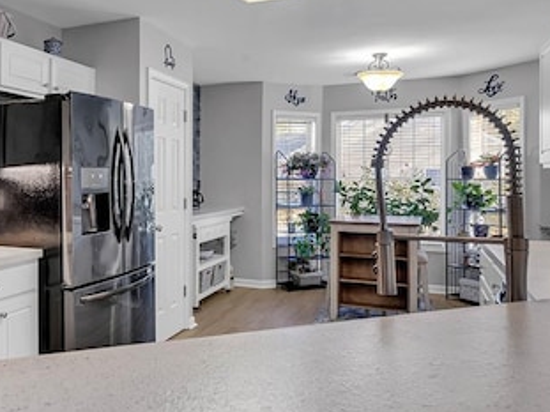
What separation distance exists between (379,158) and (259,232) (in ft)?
16.0

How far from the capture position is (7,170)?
9.04ft

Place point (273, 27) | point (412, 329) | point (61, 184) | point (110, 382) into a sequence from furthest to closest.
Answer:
1. point (273, 27)
2. point (61, 184)
3. point (412, 329)
4. point (110, 382)

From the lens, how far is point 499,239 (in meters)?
1.34

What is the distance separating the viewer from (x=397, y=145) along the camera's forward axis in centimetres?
636

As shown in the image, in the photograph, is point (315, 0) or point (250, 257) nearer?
point (315, 0)

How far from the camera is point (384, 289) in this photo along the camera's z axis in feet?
4.55

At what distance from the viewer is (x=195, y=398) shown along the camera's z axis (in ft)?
2.34

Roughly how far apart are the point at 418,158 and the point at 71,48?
160 inches

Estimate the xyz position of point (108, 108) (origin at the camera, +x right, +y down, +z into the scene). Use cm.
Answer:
(-96, -56, 295)

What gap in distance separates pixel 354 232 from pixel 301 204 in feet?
6.45

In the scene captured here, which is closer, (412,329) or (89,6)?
(412,329)

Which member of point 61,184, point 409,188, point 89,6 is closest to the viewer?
point 61,184

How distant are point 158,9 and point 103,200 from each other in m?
1.33

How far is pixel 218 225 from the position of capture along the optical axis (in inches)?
226

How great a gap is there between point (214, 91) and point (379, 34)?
2615 mm

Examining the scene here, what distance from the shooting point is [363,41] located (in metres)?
4.44

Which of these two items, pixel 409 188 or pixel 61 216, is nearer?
pixel 61 216

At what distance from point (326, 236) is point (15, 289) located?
4207mm

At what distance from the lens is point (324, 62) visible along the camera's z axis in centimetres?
522

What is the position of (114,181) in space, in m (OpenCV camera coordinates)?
(-0.93, -0.14, 2.99)

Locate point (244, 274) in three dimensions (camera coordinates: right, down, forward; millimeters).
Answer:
(-384, 794, 6397)

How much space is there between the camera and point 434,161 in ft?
20.6
